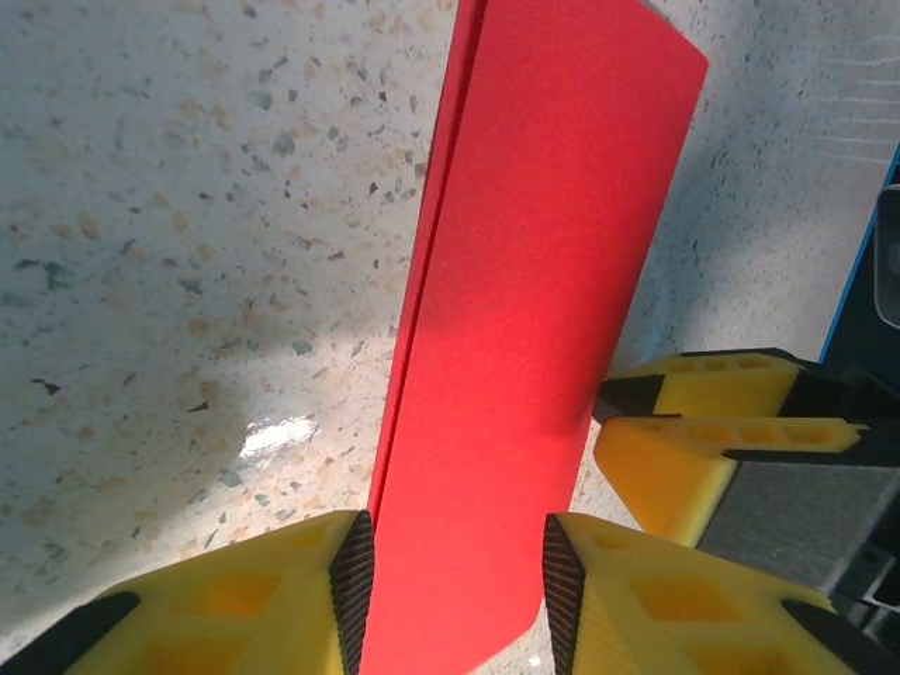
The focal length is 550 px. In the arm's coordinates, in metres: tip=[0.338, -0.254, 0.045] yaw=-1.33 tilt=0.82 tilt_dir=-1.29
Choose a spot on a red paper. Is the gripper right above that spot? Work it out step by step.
Red paper: at (564, 120)
Going straight down, the gripper lands at: (339, 452)
Error right in the image: about 0.070 m
Error up in the image: about 0.061 m
Image right, in the arm's axes = (cos(yaw), sin(yaw)) = (cos(-1.33), sin(-1.33)) = (0.238, -0.971)
Image up, in the arm's axes = (-sin(yaw), cos(yaw)) = (0.971, 0.238)
Move = error right * image right + error up * image up = 0.070 * (0.238, -0.971) + 0.061 * (0.971, 0.238) = (0.076, -0.053) m
Target = tip + move = (0.338, -0.254) + (0.076, -0.053) = (0.414, -0.307) m
Length of the move = sqrt(0.076^2 + (-0.053)^2) = 0.093 m
Lined up (within 0.02 m)? 0.093 >= 0.02, so no
